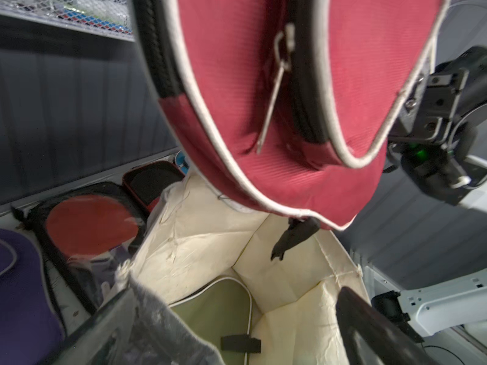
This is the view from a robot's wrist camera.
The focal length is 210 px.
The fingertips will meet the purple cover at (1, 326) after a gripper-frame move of 32.7 cm to the left, 21.2 cm down and 10.9 cm forward.
